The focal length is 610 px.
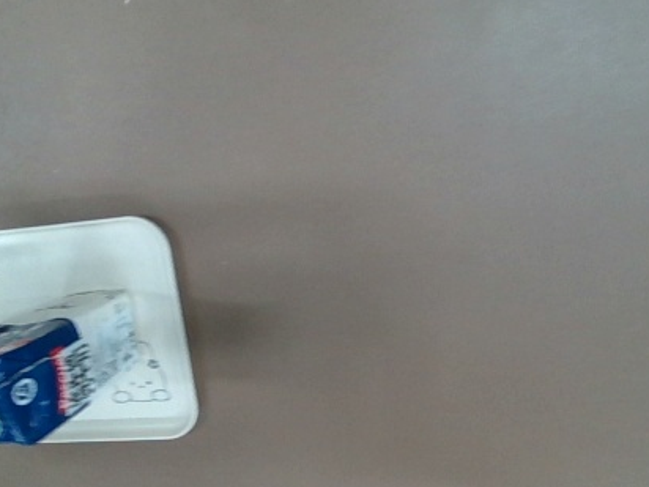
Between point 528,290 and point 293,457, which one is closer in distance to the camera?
point 528,290

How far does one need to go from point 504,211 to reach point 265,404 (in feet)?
0.90

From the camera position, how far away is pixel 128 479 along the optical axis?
60.0cm

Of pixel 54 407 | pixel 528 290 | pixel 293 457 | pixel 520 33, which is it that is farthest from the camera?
pixel 293 457

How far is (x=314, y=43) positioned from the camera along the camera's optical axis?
0.50 m

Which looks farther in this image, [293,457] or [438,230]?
[293,457]

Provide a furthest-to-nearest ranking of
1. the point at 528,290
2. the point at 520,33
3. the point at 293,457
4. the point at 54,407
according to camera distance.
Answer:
the point at 293,457 → the point at 528,290 → the point at 520,33 → the point at 54,407

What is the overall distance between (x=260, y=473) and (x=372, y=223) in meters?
0.27

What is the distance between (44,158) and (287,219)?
0.743 feet

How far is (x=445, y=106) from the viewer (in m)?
0.50

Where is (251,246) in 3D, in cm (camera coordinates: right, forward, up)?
(-6.5, 53.7, -0.3)

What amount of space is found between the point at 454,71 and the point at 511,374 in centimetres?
25.8

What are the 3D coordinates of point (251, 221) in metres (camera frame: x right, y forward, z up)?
(-0.064, 0.532, 0.019)

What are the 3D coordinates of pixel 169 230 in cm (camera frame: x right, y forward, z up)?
(-13.9, 54.3, 1.1)

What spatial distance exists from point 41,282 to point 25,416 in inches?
8.17

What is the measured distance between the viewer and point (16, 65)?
20.86 inches

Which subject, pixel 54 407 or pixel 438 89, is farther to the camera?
pixel 438 89

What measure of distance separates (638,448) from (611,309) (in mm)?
132

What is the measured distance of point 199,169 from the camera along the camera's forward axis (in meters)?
0.53

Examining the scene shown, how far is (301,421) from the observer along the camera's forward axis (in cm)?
56.3

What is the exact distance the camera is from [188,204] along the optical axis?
0.54m

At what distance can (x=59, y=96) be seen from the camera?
531 mm

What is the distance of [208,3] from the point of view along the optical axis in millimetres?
502
